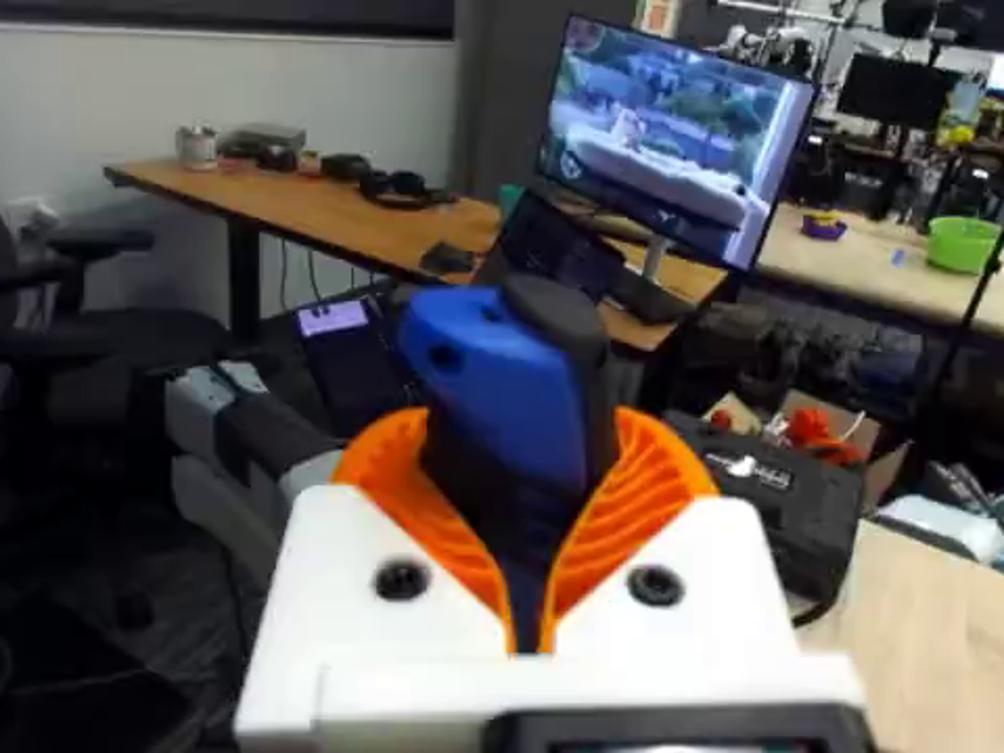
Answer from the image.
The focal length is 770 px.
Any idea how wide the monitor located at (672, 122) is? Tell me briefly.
The true width of the monitor located at (672, 122) is 0.35 metres.

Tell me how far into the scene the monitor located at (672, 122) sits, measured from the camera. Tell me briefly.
The monitor located at (672, 122) has a depth from the camera of 1.56 metres.

